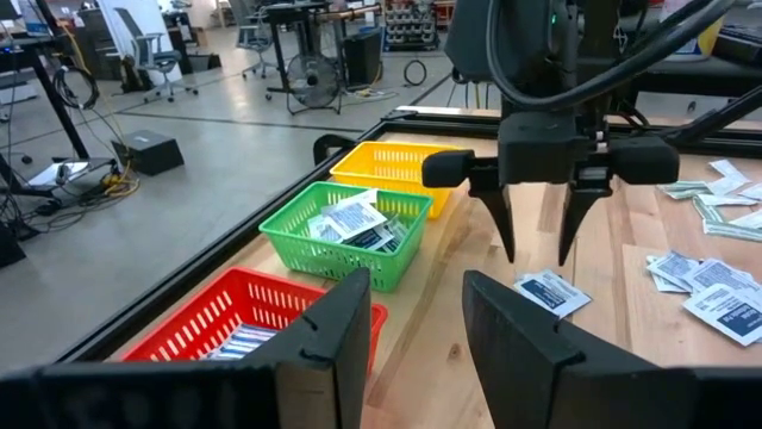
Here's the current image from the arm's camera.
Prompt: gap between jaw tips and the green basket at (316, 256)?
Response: 0.279 metres.

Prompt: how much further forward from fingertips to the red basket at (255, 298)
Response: About 0.192 metres, forward only.

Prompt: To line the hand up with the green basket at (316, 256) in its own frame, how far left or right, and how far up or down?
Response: The gripper should go 0.078 metres to the left and 0.109 metres down.

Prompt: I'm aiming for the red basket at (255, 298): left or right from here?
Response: Pretty sure it's left.

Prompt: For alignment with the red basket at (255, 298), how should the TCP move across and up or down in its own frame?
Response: In gripper coordinates, pointing the fingers straight at the red basket at (255, 298) calls for a shift of 0.122 metres to the left and 0.124 metres down.

